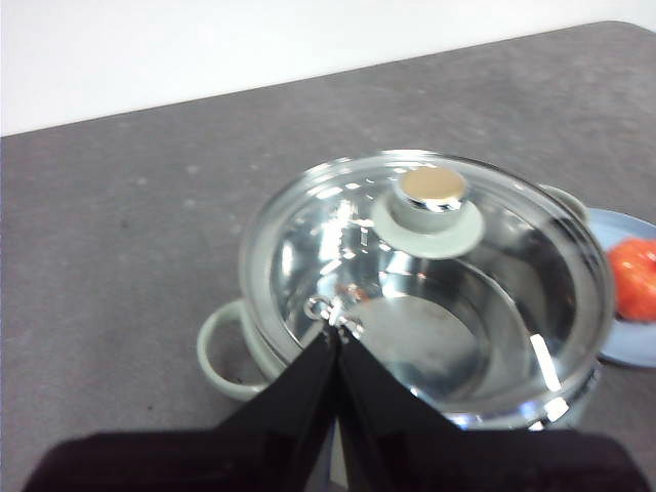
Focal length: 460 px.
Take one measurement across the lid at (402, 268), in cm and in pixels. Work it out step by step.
Actual size ≈ 23.6 cm
Opposite edges: (258, 215), (601, 342)
Apparent size = √((601 − 258)² + (342 − 215)²) = 366 px
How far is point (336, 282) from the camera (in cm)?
37.1
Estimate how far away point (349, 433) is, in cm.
10.2
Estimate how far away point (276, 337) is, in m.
0.27
